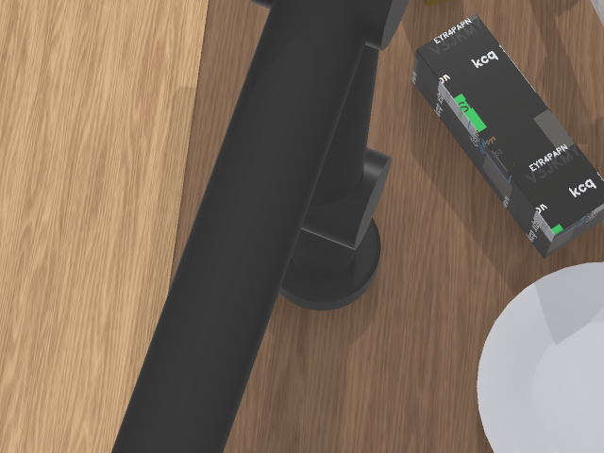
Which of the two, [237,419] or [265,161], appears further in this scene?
[237,419]

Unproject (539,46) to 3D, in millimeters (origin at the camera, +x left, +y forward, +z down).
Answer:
(-223, 1514, -169)

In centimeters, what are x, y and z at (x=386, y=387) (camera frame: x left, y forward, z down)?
(-7.4, 141.1, 14.1)

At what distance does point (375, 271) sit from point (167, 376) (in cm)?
53.4

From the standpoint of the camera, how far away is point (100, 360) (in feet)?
6.862

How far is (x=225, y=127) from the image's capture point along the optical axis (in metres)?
1.491

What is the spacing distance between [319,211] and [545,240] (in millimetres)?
265

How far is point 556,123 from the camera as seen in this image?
1.415 metres

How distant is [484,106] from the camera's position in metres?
1.421

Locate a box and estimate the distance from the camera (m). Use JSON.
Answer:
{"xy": [510, 135], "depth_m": 1.412}

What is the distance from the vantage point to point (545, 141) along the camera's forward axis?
1.410m

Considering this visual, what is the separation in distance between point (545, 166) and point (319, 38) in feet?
1.687

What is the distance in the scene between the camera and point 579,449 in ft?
4.554

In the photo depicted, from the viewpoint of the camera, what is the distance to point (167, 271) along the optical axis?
2130 millimetres

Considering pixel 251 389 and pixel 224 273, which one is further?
pixel 251 389

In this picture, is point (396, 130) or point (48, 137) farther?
point (48, 137)

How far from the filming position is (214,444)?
90.8cm

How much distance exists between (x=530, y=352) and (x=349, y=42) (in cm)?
54.5
